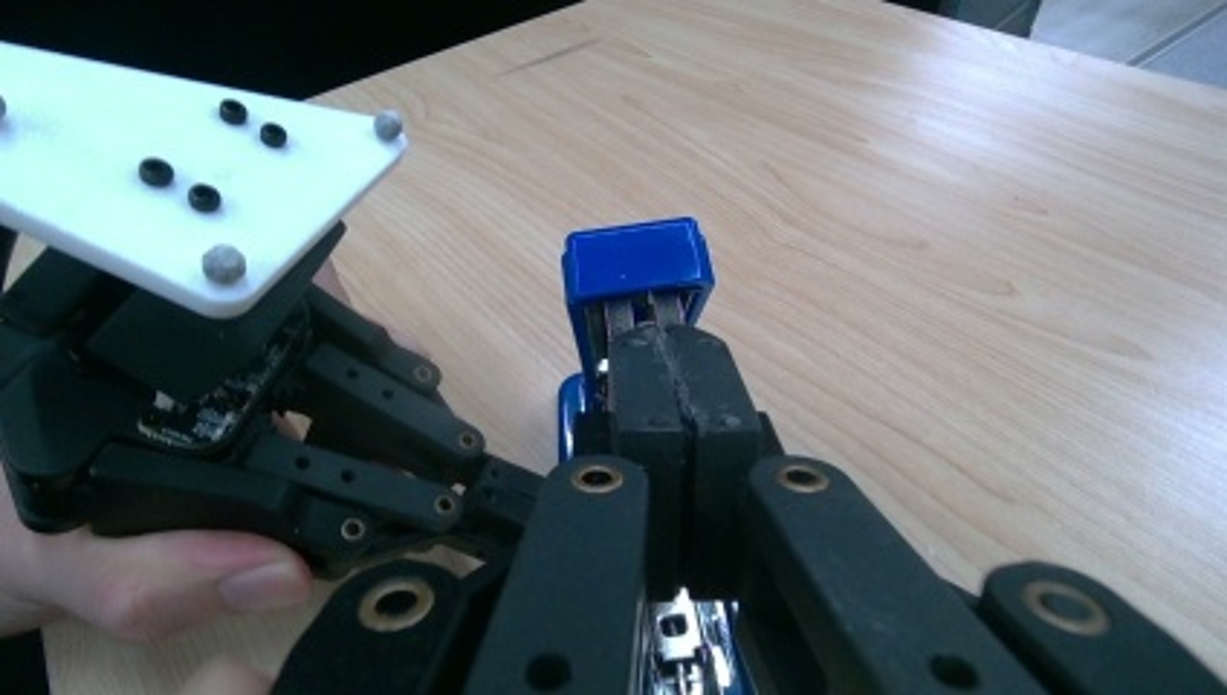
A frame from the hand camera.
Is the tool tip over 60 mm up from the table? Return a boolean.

true

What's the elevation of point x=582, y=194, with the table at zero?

0 mm

